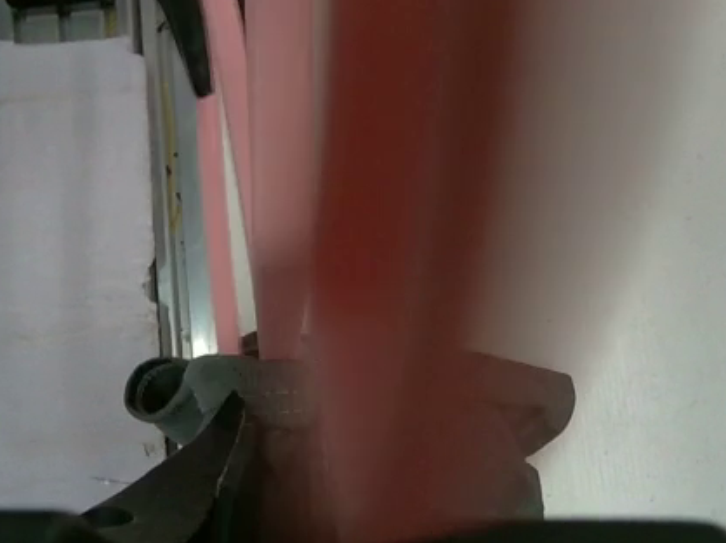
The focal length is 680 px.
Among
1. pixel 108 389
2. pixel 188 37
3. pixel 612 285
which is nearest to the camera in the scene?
pixel 188 37

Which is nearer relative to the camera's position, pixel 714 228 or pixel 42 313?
pixel 42 313

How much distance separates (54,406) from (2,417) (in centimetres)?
3.3

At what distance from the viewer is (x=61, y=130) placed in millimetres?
428

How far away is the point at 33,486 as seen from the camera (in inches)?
15.40

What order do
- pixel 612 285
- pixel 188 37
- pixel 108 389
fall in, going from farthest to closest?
pixel 612 285
pixel 108 389
pixel 188 37

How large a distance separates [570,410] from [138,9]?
37.7 centimetres

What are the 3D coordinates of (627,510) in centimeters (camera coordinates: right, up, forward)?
(15.8, -14.4, 40.7)

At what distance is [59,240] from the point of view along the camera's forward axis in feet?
1.366

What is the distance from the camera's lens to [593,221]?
1.428ft

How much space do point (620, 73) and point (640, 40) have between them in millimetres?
26

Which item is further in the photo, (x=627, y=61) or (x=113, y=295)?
(x=627, y=61)

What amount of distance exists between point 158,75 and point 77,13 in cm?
6.8

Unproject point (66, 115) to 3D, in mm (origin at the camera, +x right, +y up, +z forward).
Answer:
(-190, 100, 430)

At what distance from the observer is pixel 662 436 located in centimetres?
41.6

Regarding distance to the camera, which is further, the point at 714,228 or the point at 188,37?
the point at 714,228

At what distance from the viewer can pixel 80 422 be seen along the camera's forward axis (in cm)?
39.8

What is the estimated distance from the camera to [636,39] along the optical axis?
0.456m

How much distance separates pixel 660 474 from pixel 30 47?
478 millimetres

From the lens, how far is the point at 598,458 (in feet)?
1.349

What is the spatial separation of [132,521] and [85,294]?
373 mm

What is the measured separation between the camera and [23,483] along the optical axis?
39.1cm

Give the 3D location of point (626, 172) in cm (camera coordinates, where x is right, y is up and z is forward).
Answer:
(16.5, 6.2, 44.2)
